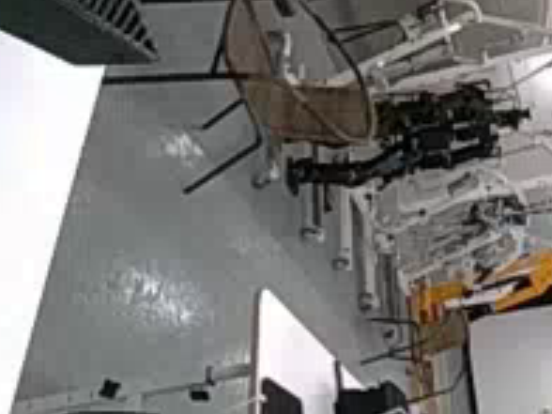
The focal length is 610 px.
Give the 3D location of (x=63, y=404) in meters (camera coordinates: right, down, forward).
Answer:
(-0.455, 0.433, 1.407)

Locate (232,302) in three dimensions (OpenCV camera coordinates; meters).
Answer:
(-0.177, 0.416, 2.695)

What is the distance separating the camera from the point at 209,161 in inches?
109.20

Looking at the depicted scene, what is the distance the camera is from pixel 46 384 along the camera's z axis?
5.463 feet

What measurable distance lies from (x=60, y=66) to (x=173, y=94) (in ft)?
6.517

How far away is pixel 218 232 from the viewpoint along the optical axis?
8.904ft

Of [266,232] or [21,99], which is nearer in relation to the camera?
[21,99]

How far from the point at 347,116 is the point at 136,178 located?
0.773 meters

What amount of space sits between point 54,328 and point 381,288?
3533mm

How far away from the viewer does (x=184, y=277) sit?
2.392 metres

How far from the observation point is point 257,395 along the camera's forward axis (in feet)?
3.358

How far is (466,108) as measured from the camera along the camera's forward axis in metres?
3.018

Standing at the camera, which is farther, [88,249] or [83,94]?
[88,249]

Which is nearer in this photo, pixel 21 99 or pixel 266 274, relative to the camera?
pixel 21 99

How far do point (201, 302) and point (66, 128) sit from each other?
1.893 meters

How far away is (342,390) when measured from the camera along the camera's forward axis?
1427mm

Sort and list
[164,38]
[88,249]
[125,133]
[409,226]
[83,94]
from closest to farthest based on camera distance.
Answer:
1. [83,94]
2. [88,249]
3. [125,133]
4. [164,38]
5. [409,226]

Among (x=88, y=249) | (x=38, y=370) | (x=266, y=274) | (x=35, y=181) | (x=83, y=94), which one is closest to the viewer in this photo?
(x=35, y=181)

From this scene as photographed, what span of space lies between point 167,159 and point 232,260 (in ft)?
1.877

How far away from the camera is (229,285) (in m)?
2.709

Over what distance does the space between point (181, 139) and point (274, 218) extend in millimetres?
897

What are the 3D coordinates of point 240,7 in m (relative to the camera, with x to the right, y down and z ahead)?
(-0.107, -0.668, 2.123)

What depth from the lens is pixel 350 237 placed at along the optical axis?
4329mm
